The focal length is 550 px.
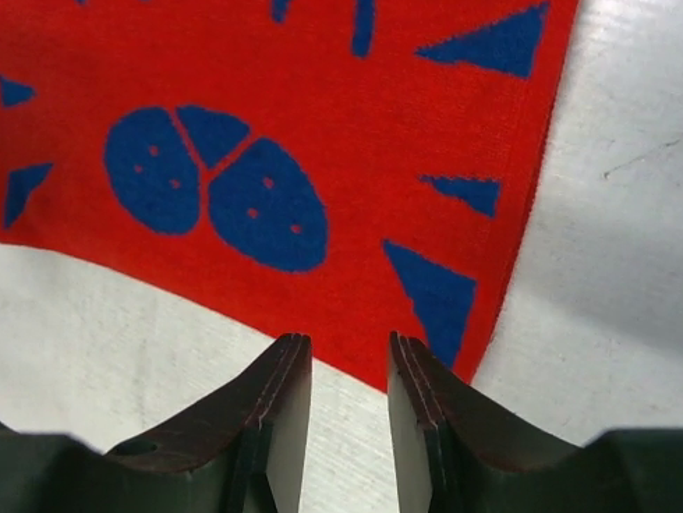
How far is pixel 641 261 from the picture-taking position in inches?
6.49

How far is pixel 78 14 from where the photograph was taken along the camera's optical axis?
23.0cm

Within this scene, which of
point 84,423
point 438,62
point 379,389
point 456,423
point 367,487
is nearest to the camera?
point 456,423

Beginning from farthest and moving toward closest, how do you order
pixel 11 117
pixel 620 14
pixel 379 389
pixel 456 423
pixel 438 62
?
1. pixel 11 117
2. pixel 379 389
3. pixel 438 62
4. pixel 620 14
5. pixel 456 423

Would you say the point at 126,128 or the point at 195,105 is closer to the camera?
the point at 195,105

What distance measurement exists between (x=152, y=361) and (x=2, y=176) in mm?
125

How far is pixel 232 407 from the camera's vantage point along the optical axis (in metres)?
0.089

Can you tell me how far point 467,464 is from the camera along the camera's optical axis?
61 millimetres

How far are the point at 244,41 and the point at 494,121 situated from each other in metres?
0.094

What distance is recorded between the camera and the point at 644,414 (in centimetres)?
17.8

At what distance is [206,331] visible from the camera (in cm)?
26.0

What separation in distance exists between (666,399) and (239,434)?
6.11 inches

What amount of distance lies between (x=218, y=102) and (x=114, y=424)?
20.9cm

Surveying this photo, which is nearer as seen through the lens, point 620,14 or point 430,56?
point 620,14

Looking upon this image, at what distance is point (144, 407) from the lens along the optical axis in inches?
11.88

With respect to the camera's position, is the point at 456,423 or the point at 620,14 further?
the point at 620,14

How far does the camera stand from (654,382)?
17.4 cm

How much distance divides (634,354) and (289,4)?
162mm

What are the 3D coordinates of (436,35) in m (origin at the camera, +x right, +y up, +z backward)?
(0.029, 0.068, -0.169)

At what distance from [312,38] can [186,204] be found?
3.57 inches

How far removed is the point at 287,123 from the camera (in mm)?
201

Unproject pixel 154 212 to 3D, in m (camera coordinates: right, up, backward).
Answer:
(-0.083, 0.019, -0.246)

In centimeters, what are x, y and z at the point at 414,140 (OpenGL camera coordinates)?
(2.4, 3.8, -18.2)
